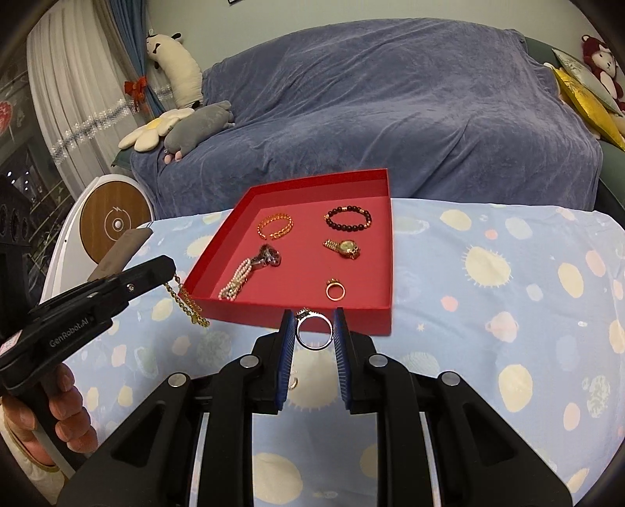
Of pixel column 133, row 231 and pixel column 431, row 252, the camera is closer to pixel column 431, row 252.
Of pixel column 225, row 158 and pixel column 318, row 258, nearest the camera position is pixel column 318, row 258.
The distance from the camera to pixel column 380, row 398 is 64 mm.
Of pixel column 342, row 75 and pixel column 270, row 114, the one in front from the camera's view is pixel column 342, row 75.
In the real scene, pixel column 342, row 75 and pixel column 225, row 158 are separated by 655 mm, point to point.
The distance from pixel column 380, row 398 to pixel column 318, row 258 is 246 mm.
